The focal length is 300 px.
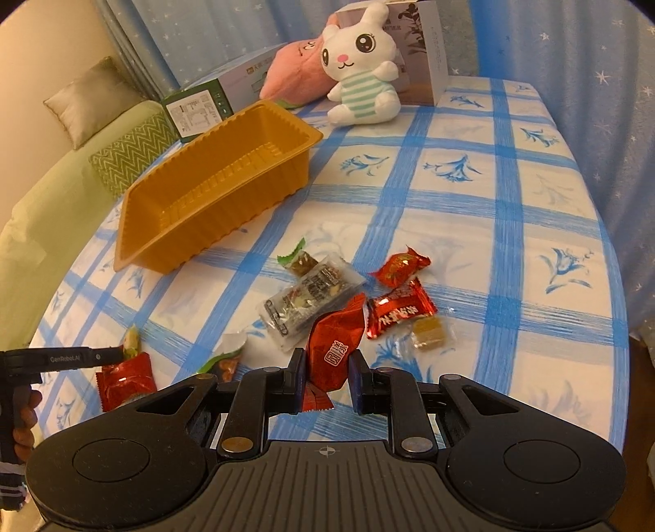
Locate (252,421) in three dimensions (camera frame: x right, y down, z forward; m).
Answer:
(-0.018, 0.033, 0.066)

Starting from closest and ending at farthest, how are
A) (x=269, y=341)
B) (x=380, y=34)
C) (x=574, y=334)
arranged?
(x=574, y=334), (x=269, y=341), (x=380, y=34)

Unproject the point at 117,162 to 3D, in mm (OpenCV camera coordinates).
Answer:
(-893, -516, 1008)

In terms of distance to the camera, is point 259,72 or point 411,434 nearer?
point 411,434

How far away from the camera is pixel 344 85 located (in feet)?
1.237

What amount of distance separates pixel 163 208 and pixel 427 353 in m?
0.444

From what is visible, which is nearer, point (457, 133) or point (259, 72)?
point (457, 133)

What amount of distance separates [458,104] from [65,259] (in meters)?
1.598

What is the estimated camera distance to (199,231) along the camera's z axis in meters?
0.318

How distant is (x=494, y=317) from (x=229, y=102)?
56.1cm

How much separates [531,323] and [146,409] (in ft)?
0.775

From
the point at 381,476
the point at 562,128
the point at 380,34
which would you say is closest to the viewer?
the point at 381,476

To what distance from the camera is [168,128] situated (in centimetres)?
114.8

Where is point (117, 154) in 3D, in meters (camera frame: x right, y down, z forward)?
(-0.897, -0.549, 1.000)

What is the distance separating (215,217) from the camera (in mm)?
315

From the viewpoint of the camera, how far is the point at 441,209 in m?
0.279

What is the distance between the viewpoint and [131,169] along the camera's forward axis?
1.061 m

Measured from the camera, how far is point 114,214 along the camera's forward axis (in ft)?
1.705

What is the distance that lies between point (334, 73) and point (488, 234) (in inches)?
12.72

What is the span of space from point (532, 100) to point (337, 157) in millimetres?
377

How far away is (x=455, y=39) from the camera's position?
1.410ft

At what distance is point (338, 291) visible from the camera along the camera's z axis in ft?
0.772
